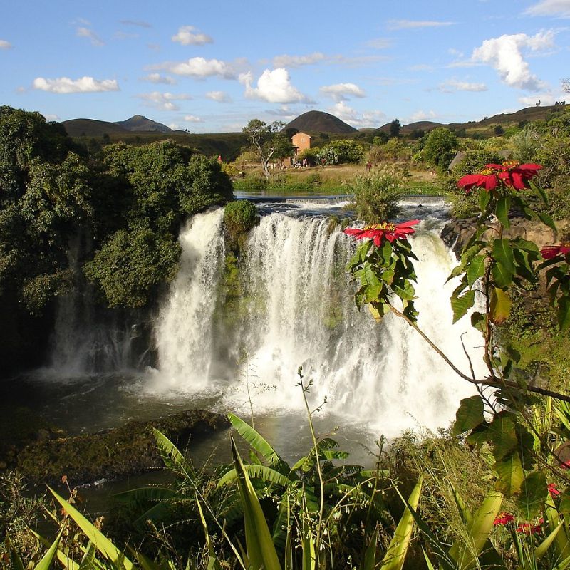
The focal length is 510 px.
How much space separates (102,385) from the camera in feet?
46.9

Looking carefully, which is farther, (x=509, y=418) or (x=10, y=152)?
(x=10, y=152)

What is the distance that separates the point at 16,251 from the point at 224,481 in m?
12.0

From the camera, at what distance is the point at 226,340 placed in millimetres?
15086

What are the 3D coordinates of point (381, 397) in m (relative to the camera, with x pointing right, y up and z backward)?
(2.34, -2.74, -12.42)

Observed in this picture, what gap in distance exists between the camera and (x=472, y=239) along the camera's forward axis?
2.40 meters

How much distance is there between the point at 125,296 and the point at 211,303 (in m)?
2.44

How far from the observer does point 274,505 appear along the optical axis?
14.1ft

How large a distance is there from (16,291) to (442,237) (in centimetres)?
1141

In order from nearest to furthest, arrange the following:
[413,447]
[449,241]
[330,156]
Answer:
[413,447] < [449,241] < [330,156]

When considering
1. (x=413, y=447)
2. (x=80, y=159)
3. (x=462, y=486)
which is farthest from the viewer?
(x=80, y=159)

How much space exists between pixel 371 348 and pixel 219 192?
723 centimetres

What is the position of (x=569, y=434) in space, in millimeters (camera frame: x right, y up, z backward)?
(1466, -773, -2635)

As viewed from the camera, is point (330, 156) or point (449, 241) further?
point (330, 156)

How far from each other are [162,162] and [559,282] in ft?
49.4

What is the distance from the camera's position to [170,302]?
15.3 meters

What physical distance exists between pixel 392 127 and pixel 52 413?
73830 millimetres

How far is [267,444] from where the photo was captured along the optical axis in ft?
15.1

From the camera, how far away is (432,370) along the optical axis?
39.9 feet

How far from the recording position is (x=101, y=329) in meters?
15.8

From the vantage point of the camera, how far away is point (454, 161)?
69.5 feet

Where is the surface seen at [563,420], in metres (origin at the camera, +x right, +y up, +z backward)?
(2.08, -1.01, -3.82)

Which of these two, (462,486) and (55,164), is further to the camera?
(55,164)
